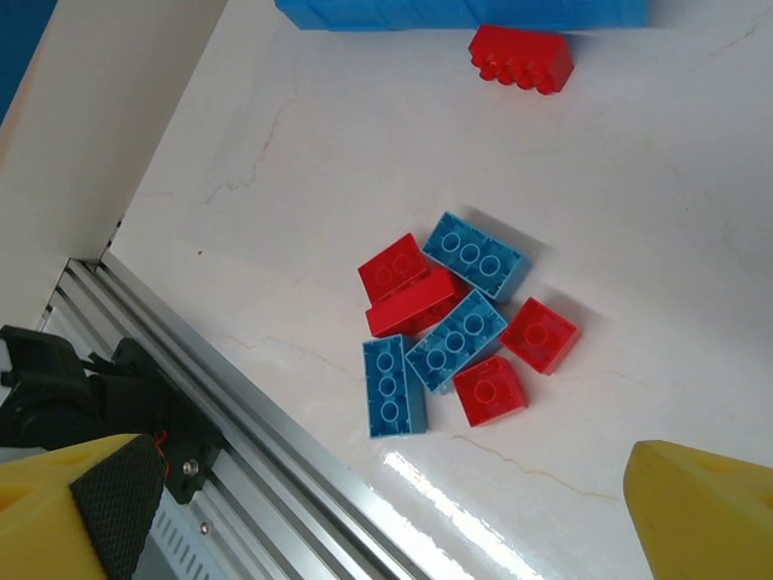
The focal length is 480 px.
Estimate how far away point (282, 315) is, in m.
0.404
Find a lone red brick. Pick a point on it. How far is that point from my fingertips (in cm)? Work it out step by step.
Where the fingertips would meet: at (391, 459), depth ≈ 9.4 cm
Lone red brick: at (522, 56), depth ≈ 30.1 cm
Forward = object depth - fingertip depth = 30.1 - 9.4 = 20.7 cm
Right of the fingertips ≈ 8.7 cm
Down from the fingertips ≈ -18.3 cm
Straight-line distance = √(forward² + right² + down²) = √(20.7² + 8.7² + (-18.3)²) = 29.0 cm
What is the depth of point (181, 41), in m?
0.640
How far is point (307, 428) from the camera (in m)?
0.362
